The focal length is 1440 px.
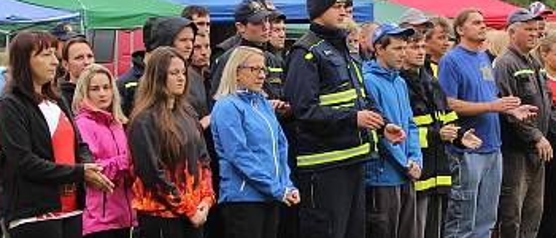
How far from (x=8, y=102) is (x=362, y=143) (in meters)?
2.42

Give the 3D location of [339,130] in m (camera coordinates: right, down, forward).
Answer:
(0.36, 0.07, 8.38)

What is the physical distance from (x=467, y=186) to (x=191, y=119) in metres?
2.77

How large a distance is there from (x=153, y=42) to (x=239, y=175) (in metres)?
1.10

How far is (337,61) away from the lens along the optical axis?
853 centimetres

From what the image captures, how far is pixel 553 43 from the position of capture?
422 inches

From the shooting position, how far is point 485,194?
388 inches

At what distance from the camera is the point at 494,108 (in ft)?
31.0

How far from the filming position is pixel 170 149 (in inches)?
292

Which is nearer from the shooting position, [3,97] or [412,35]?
[3,97]

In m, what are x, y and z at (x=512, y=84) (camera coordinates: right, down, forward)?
(1.66, -0.25, 10.15)

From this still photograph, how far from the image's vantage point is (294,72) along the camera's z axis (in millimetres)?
8519

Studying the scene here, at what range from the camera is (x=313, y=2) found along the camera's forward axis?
8.65 m

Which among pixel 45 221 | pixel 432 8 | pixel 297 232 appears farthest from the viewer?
pixel 432 8

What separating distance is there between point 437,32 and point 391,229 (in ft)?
5.89

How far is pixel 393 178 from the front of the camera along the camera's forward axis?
8746 millimetres

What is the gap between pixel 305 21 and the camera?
2260 centimetres

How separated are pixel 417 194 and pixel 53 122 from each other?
9.78 feet

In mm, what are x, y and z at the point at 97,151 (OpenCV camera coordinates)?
(-933, 170, 7577)

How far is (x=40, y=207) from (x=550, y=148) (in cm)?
455

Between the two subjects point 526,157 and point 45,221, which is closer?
point 45,221

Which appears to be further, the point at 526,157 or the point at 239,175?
the point at 526,157

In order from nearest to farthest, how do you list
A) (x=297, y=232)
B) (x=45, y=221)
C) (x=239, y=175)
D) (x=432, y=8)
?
1. (x=45, y=221)
2. (x=239, y=175)
3. (x=297, y=232)
4. (x=432, y=8)
